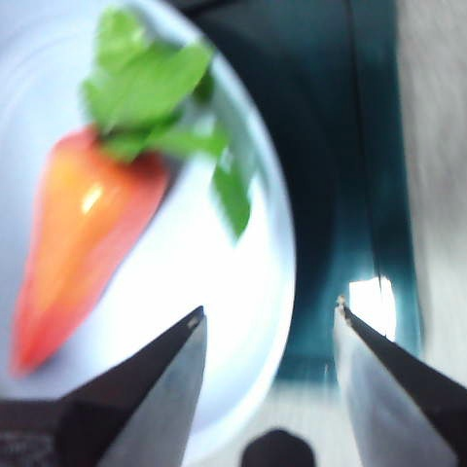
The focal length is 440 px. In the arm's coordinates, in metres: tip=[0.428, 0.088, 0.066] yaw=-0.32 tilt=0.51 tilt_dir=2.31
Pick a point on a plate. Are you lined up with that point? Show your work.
Plate: pixel (22, 51)
Spot straight below the gripper: (328, 296)
Offset right in the picture ≈ -0.126 m
Offset up in the picture ≈ 0.094 m
Picture right, in the arm's axes = (cos(yaw), sin(yaw)) = (cos(-0.32), sin(-0.32)) = (0.949, -0.315)
Picture up, in the arm's axes = (-sin(yaw), cos(yaw)) = (0.315, 0.949)
Move = offset right × picture right + offset up × picture up = -0.126 × (0.949, -0.315) + 0.094 × (0.315, 0.949) = (-0.090, 0.129) m
Goal = tip + move = (0.428, 0.088) + (-0.090, 0.129) = (0.338, 0.217) m
Distance to move = √((-0.090)² + 0.129²) = 0.157 m
Lined up (within 0.02 m)? 0.157 ≥ 0.02, so no
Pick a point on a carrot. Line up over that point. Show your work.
Carrot: pixel (98, 201)
Spot straight below the gripper: (328, 296)
Offset right in the picture ≈ -0.069 m
Offset up in the picture ≈ 0.035 m
Picture right, in the arm's axes = (cos(yaw), sin(yaw)) = (cos(-0.32), sin(-0.32)) = (0.949, -0.315)
Picture up, in the arm's axes = (-sin(yaw), cos(yaw)) = (0.315, 0.949)
Move = offset right × picture right + offset up × picture up = -0.069 × (0.949, -0.315) + 0.035 × (0.315, 0.949) = (-0.054, 0.055) m
Goal = tip + move = (0.428, 0.088) + (-0.054, 0.055) = (0.374, 0.143) m
Distance to move = √((-0.054)² + 0.055²) = 0.077 m
Lined up already (within 0.02 m)? 0.077 ≥ 0.02, so no
